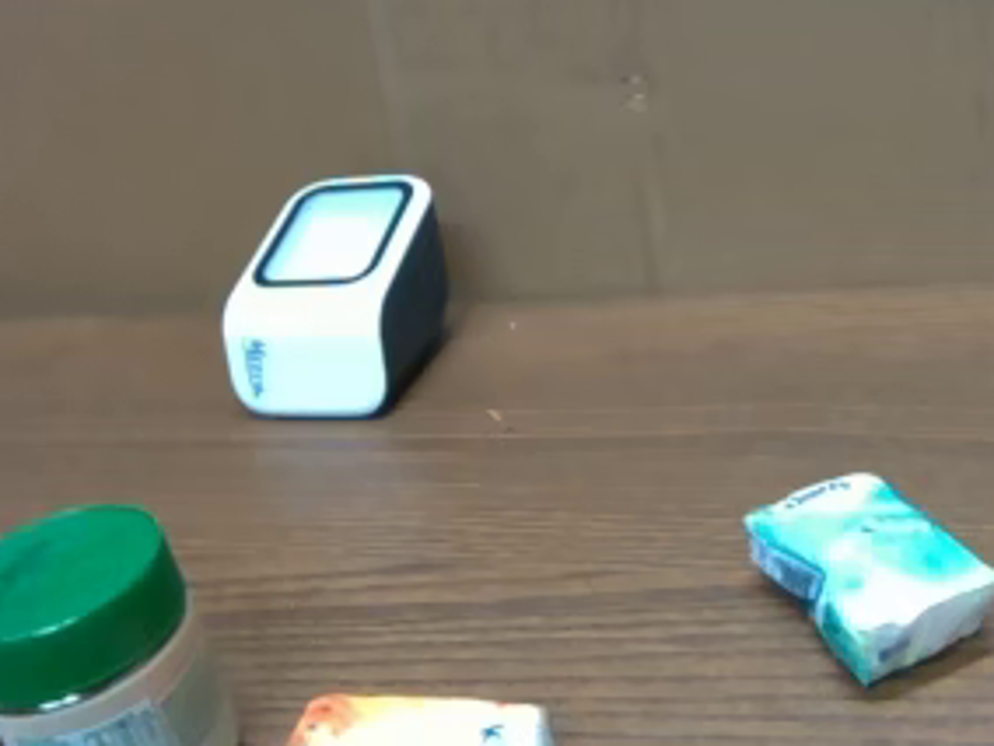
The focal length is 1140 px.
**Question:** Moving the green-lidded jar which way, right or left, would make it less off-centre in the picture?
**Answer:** right

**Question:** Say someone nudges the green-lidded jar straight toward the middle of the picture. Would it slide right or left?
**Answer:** right

